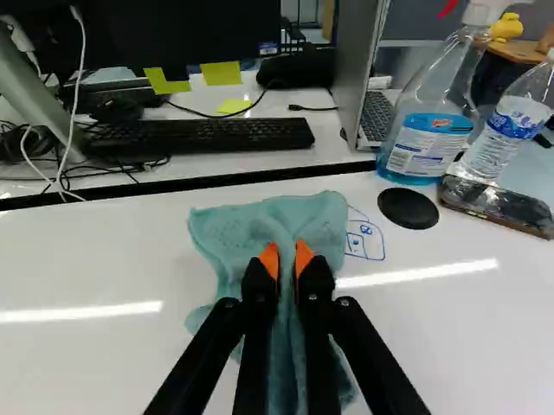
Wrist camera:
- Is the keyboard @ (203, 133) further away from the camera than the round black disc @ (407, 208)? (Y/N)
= Y
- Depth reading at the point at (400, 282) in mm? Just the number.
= 250
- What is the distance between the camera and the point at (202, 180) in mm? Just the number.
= 372
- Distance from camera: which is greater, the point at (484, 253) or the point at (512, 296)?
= point at (484, 253)
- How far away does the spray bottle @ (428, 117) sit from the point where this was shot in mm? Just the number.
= 280
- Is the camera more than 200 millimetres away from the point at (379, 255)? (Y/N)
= Y
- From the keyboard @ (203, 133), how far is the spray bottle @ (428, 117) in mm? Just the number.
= 386
